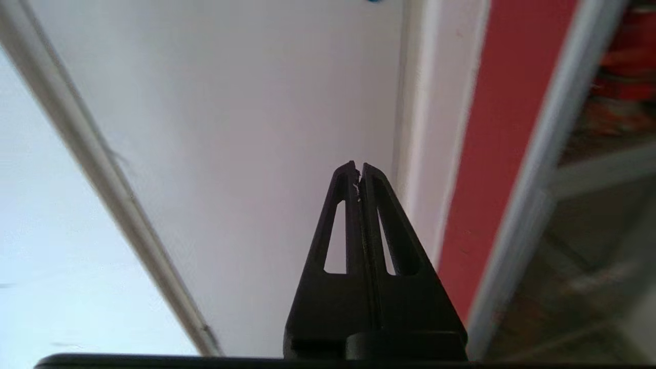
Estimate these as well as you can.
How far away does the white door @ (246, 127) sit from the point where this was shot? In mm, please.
578 mm.
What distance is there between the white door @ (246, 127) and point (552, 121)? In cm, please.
47.2 cm.
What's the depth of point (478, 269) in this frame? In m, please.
0.720 m.
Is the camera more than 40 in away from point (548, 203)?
Nope.
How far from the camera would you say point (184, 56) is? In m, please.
0.487 m.
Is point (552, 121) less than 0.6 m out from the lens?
Yep.
